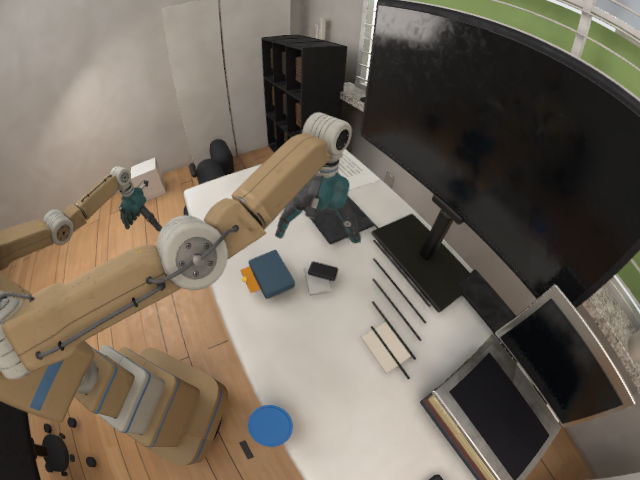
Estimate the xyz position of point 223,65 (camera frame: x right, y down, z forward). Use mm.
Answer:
(-827, -1496, 1859)

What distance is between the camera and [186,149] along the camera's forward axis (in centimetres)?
236.9

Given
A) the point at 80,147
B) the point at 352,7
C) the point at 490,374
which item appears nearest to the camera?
the point at 490,374

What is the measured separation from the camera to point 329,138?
454 mm

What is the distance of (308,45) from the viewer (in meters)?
1.358

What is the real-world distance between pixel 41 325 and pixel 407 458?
78.7cm

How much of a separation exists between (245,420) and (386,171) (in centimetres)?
188.8

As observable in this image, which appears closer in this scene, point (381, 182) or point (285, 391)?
point (285, 391)

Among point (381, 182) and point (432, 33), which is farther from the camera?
point (381, 182)

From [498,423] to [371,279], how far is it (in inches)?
23.00

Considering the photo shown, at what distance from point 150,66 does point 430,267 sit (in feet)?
8.196

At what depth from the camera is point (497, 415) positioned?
1.516 ft

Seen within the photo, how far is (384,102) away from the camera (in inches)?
29.58

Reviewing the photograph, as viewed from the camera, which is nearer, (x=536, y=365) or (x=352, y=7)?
(x=536, y=365)

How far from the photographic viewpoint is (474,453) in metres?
0.420

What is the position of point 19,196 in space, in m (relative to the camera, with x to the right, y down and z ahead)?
(-3.016, -0.437, 1.430)

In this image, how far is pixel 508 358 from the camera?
22.12 inches

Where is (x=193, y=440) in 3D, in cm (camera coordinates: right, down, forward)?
(-56.6, 89.6, 86.9)

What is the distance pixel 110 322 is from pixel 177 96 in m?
2.260

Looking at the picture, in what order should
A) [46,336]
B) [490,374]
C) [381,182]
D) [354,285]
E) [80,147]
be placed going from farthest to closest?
1. [80,147]
2. [381,182]
3. [354,285]
4. [490,374]
5. [46,336]

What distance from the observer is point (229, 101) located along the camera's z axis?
2.159 m

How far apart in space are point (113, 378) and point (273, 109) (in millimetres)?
2310

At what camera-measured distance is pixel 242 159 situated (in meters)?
2.557
